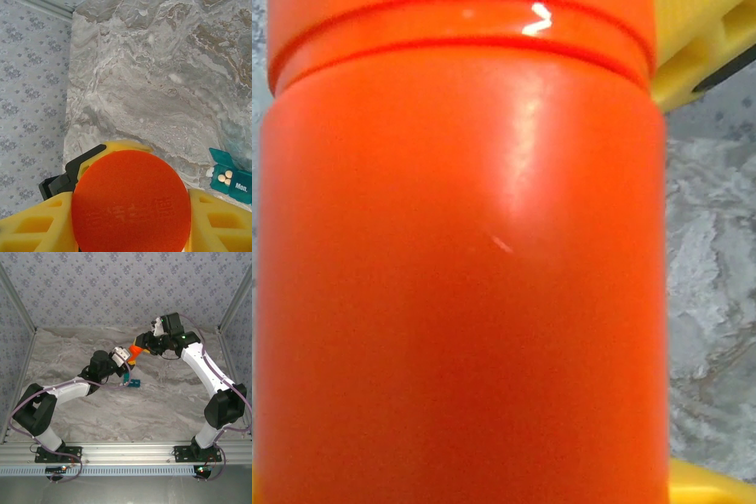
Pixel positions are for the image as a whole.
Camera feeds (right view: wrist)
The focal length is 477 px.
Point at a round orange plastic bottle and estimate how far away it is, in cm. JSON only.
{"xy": [459, 340], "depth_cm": 4.7}
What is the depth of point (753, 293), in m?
0.356
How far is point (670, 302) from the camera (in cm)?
36.8
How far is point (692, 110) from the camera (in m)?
0.598
